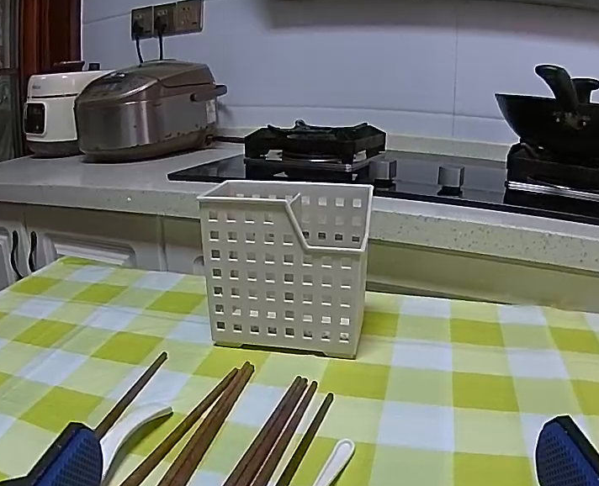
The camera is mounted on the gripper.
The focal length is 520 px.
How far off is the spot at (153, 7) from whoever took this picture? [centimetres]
The depth is 136.5 centimetres.

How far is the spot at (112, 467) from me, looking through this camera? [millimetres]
Looks like 323 millimetres.

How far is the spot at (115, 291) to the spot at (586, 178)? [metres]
Best guess: 0.699 metres.

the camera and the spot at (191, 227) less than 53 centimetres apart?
no

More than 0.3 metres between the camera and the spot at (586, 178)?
yes

